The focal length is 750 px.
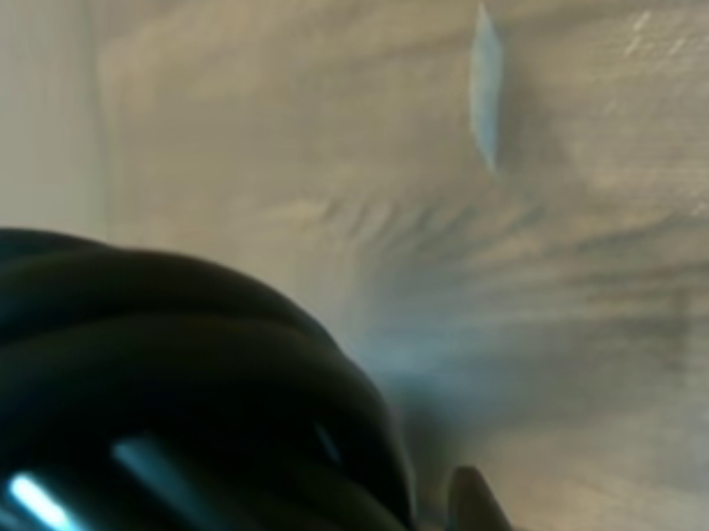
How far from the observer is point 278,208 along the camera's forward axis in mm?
562

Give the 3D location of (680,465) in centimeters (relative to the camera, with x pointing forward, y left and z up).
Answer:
(30.8, -13.8, -8.5)

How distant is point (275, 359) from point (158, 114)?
689 mm

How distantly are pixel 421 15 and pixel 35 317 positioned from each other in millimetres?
360

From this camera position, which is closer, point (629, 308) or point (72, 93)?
point (629, 308)

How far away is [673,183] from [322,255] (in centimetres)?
27.4

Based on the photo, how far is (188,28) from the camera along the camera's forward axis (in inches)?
25.51

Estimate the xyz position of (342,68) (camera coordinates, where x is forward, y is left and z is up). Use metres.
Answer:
(0.468, 0.006, 0.124)

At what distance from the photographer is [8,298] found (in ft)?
0.241

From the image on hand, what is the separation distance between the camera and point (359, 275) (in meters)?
0.487

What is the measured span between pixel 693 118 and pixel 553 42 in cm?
7.9

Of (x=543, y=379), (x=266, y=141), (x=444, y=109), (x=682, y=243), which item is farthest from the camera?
(x=266, y=141)

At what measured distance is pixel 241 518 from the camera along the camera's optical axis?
0.229 feet

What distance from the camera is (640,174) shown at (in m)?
0.302

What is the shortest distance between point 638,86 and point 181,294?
0.869ft

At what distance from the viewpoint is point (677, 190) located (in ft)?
0.947

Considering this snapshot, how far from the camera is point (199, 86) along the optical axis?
0.642 m

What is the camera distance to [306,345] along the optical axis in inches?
3.32

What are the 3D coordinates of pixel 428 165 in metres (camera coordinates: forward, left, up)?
(0.413, -0.042, 0.056)

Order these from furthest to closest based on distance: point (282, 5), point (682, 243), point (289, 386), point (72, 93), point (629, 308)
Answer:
point (72, 93), point (282, 5), point (629, 308), point (682, 243), point (289, 386)

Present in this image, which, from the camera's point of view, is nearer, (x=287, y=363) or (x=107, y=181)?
(x=287, y=363)

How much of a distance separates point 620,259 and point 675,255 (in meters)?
0.027

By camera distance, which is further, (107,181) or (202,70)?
(107,181)
